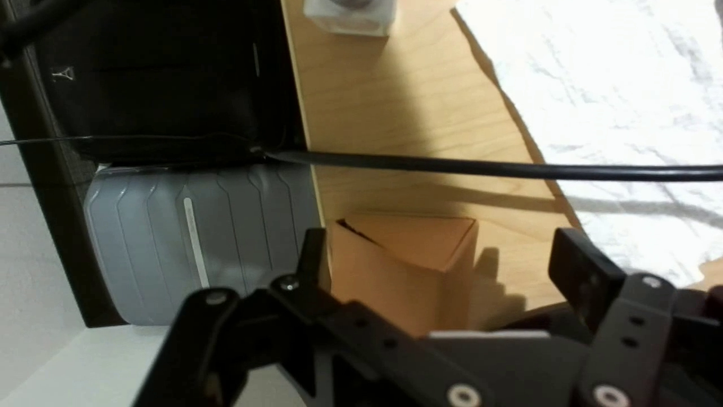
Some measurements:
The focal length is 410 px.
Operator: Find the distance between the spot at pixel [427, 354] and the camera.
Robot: 7.9 centimeters
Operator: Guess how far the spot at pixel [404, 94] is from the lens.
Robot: 19.2 centimeters
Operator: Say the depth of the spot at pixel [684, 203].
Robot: 20.2 centimeters
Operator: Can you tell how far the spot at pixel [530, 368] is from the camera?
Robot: 8.7 centimeters
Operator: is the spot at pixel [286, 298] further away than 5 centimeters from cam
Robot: yes
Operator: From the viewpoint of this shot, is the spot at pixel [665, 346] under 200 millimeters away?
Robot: yes
